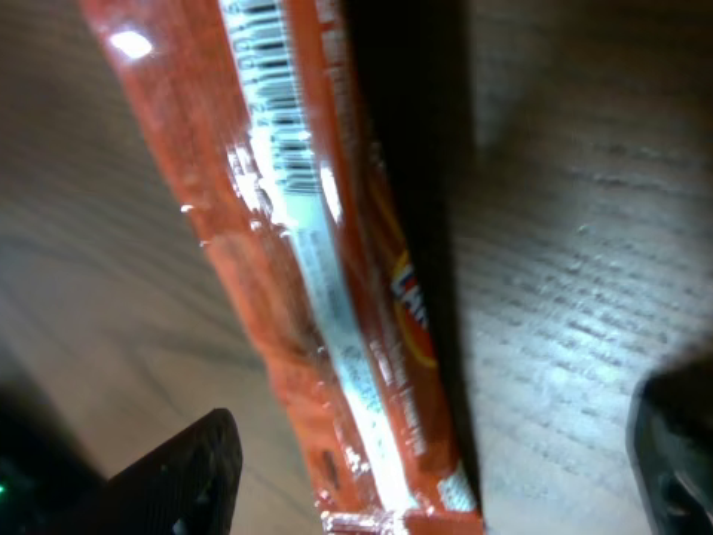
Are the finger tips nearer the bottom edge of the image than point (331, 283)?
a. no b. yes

b. yes

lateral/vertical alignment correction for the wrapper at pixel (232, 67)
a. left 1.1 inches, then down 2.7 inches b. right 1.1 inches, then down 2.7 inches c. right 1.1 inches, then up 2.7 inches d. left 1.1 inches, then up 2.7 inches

d. left 1.1 inches, then up 2.7 inches

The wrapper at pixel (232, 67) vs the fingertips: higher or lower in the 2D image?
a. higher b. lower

a. higher

